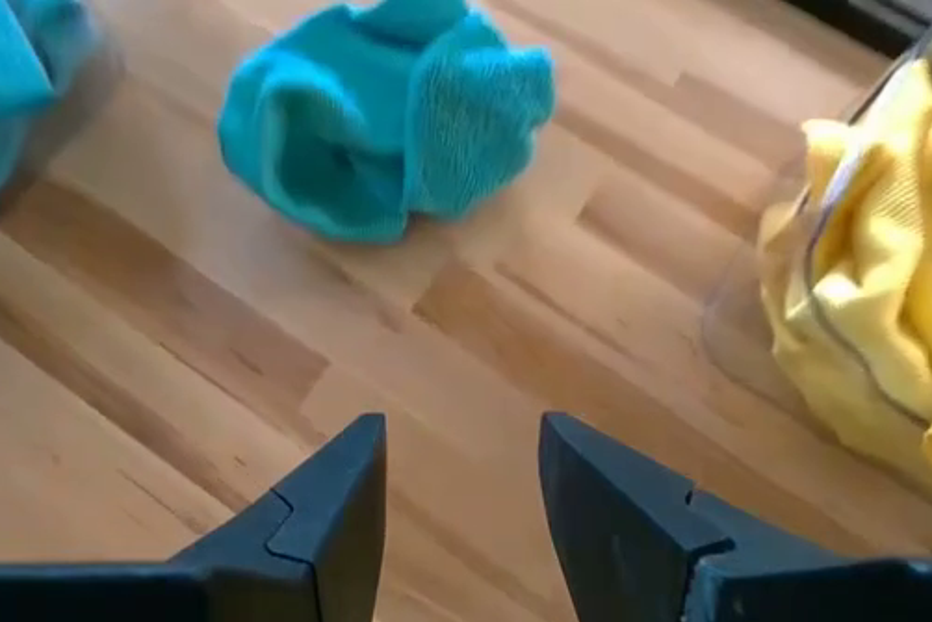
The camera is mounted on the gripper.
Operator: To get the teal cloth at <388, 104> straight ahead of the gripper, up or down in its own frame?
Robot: up
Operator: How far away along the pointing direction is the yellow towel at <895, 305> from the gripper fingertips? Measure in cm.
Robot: approx. 11.6 cm
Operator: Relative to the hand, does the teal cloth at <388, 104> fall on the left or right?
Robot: left
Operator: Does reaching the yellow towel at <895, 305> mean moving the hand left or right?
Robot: right
